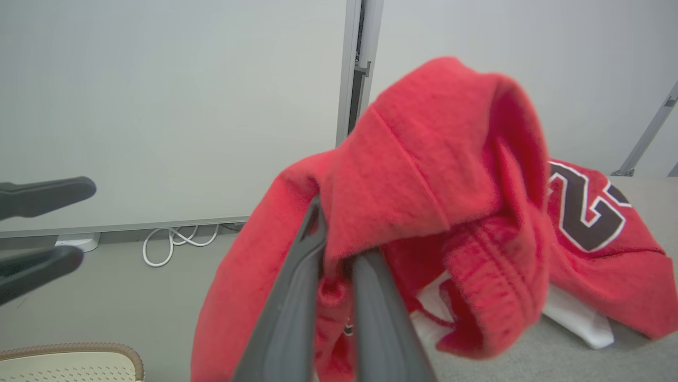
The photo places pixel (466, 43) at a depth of 59.3 centimetres.
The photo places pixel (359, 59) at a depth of 58.3 centimetres.
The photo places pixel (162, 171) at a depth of 62.2 centimetres.
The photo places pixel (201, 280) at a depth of 64.9 centimetres.
